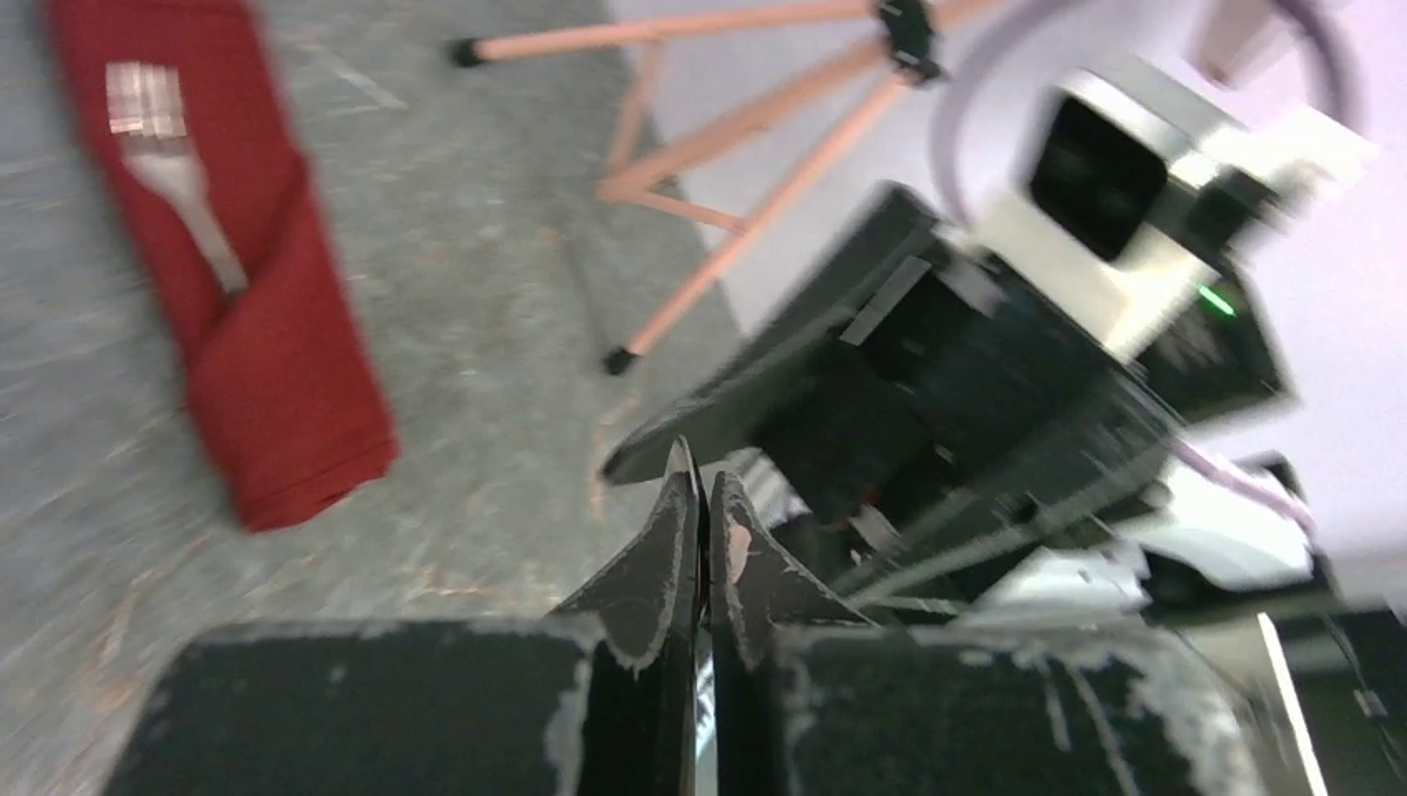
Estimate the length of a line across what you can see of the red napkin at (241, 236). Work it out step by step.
Physical size ≈ 8.1 cm
Endpoints: (148, 270), (317, 209)
Apparent size = sqrt((317 - 148)^2 + (270 - 209)^2) = 180 px
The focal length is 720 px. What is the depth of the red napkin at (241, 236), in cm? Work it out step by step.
Distance = focal length * physical size / apparent size = 720 * 8.1 / 180 = 32.4 cm
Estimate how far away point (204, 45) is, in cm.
33.9
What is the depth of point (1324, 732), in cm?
78.5
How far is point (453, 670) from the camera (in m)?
0.033
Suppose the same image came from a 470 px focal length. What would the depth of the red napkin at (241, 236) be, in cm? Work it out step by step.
Distance = focal length * physical size / apparent size = 470 * 8.1 / 180 = 21.1 cm
